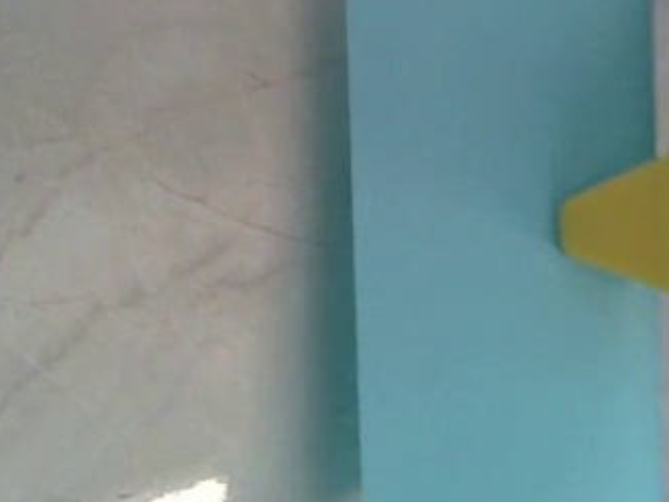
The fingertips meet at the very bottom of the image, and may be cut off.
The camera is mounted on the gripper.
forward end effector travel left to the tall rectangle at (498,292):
11.4 cm.
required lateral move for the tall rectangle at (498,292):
Right.
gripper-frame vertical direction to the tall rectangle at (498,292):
Down.
